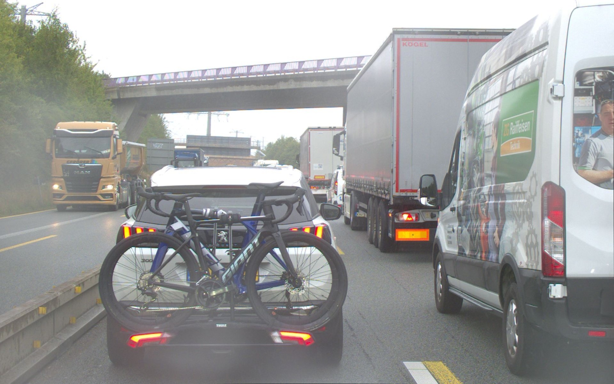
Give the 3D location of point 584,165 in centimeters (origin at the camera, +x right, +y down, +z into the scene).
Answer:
(181, -15, 710)

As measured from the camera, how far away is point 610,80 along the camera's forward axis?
23.5 feet

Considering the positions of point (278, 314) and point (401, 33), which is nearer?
point (278, 314)

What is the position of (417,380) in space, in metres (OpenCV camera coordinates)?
(0.82, 1.39, 7.98)

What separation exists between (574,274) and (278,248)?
1.93 meters

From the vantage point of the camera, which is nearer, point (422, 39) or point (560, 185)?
point (560, 185)

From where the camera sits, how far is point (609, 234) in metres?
7.05

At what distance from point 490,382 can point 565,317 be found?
1.40 m

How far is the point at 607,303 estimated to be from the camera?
7010mm

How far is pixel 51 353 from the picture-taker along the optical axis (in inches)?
330

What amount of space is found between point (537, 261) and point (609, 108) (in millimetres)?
1244

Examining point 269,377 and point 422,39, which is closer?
point 269,377

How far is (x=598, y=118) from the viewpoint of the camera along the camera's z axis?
7126 mm

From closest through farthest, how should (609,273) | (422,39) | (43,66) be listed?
1. (609,273)
2. (422,39)
3. (43,66)

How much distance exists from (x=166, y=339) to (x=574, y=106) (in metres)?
3.06

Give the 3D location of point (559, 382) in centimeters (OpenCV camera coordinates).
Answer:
(175, 133, 754)

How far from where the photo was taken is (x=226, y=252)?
7399 millimetres

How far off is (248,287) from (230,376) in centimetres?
59

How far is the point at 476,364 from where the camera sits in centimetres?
883

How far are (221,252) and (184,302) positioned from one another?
0.51 metres

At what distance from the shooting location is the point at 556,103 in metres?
7.34

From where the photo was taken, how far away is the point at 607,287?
23.1 ft

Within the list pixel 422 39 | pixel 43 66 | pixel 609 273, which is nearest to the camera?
pixel 609 273
